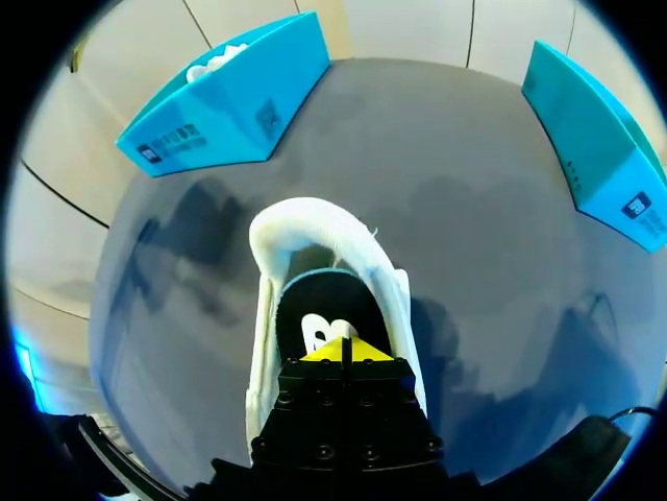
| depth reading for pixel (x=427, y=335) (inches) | 6.2 |
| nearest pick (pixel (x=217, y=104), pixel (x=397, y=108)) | pixel (x=217, y=104) |
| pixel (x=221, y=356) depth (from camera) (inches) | 7.0 |
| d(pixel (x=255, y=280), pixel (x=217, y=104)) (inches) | 7.5 |
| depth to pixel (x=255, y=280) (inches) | 7.8 |
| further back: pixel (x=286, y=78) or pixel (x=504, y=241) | pixel (x=286, y=78) |
